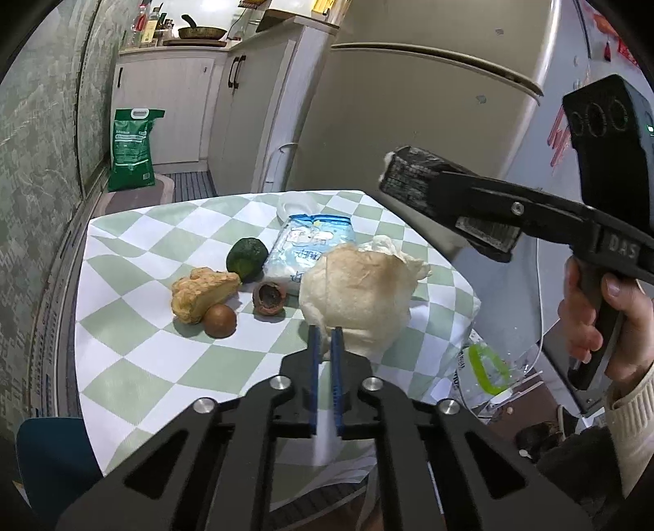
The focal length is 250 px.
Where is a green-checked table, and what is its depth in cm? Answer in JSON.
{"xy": [134, 286], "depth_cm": 11.5}
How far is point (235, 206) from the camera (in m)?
0.211
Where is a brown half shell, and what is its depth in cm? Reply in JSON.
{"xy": [269, 297], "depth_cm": 14.9}
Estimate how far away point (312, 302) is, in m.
0.125
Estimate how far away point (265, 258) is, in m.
0.164
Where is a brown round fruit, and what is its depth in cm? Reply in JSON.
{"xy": [220, 321], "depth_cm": 12.4}
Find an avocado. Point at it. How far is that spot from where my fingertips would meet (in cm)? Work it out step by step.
Where the fingertips would meet: at (324, 335), depth ≈ 13.1 cm
Avocado: at (247, 256), depth ≈ 15.7 cm
Ahead = object depth - fingertip depth = 15.7 - 13.1 = 2.6 cm
Right of the fingertips ≈ -4.9 cm
Down from the fingertips ≈ -4.4 cm
Straight-line distance = √(ahead² + right² + down²) = √(2.6² + (-4.9)² + (-4.4)²) = 7.1 cm
